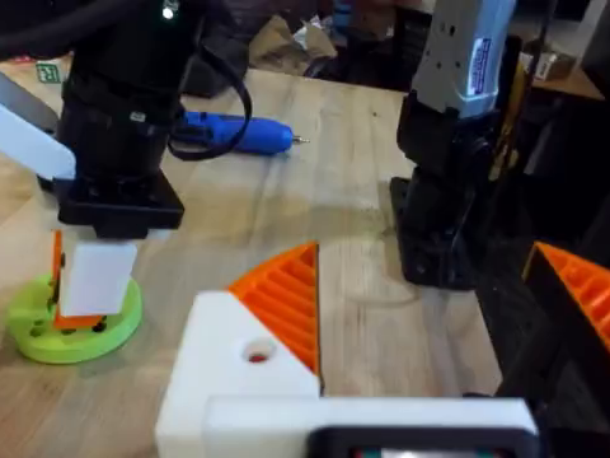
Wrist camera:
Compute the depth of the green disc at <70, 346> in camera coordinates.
309 millimeters.
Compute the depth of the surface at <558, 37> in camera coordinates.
1863 millimeters.
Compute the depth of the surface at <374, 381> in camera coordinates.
340 millimeters.
